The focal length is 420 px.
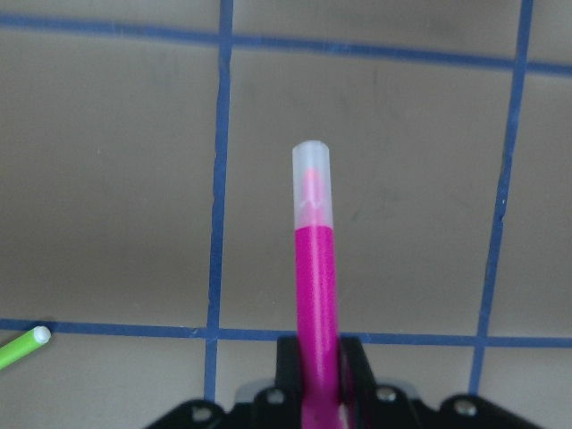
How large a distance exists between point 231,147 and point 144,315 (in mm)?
158

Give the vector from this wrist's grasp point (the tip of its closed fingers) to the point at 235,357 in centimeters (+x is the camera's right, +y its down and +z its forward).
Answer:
(-5.7, 6.6, 19.9)

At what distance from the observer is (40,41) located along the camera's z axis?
0.314 m

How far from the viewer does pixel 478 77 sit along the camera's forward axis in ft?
1.106

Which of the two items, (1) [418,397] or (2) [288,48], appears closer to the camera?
(2) [288,48]

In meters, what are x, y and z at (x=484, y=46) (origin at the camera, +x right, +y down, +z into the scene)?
(0.159, -0.136, 0.334)

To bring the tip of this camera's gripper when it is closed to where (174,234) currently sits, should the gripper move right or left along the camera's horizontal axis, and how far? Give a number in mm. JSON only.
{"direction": "left", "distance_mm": 104}

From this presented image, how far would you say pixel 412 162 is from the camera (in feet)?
1.128

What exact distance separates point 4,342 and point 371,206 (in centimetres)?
32.7

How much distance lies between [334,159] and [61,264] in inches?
9.42

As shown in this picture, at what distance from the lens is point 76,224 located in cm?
33.5

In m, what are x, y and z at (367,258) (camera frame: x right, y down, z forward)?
(0.068, 0.038, 0.354)

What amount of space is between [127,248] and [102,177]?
60 millimetres

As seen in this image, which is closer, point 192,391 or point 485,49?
point 485,49

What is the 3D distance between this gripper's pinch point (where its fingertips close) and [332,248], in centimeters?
4.5

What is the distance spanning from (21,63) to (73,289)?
0.181 m

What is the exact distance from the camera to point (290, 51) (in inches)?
12.82

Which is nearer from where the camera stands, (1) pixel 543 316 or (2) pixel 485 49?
(2) pixel 485 49

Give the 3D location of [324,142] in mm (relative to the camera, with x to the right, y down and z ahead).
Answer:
(30, -58, 338)

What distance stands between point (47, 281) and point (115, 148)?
123 millimetres

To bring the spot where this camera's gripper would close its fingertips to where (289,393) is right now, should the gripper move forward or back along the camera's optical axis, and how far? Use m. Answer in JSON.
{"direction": "back", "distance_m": 0.042}

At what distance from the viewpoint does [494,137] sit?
1.131ft

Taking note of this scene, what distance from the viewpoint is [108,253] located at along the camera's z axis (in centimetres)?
34.0

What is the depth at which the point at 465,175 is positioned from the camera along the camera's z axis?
0.348 metres

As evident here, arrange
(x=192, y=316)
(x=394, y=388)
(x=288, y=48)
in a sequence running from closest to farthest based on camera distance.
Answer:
(x=394, y=388) < (x=288, y=48) < (x=192, y=316)

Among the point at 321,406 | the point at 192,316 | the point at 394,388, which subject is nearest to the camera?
the point at 394,388

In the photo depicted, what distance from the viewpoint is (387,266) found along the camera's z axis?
35.6 centimetres
